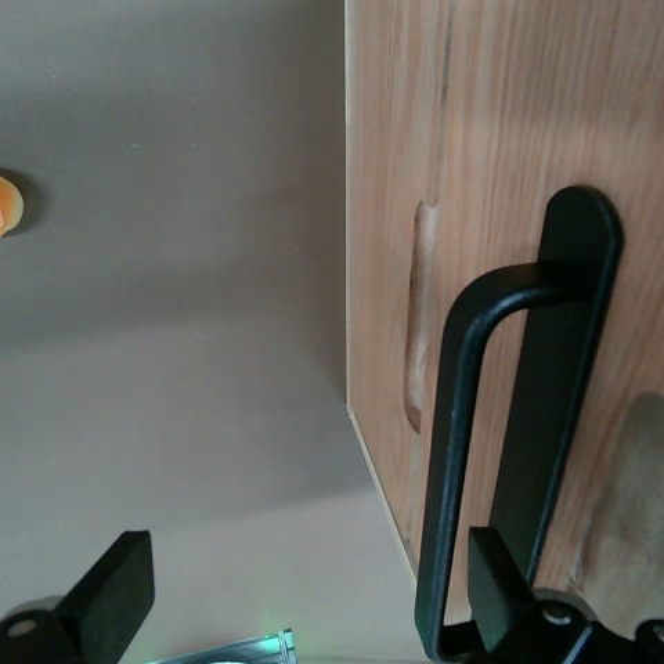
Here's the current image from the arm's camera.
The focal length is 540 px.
To line the gripper up with the handle seen at x=566, y=287 in its own frame, it must move 7.0 centimetres up.
To center on the handle seen at x=566, y=287, the arm must translate right.
